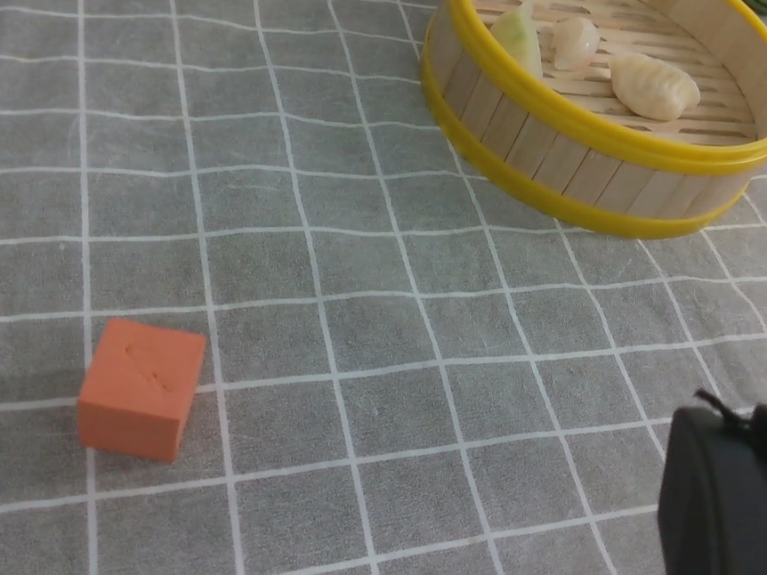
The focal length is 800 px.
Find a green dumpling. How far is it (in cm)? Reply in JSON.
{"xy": [518, 36], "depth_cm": 46.9}
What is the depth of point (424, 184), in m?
0.441
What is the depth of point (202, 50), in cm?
45.3
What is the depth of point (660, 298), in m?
0.447
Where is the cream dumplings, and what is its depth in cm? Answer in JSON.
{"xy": [654, 88], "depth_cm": 48.0}
